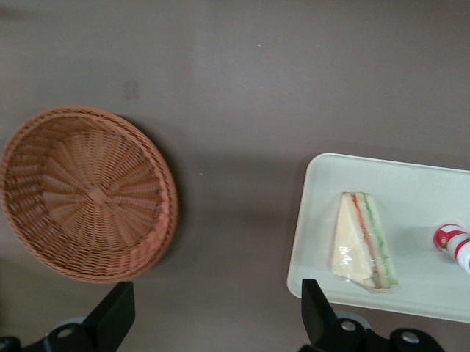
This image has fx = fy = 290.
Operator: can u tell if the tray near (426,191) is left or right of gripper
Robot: Right, judging by the image.
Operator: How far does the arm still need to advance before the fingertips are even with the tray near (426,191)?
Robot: That'd be 28.8 cm.
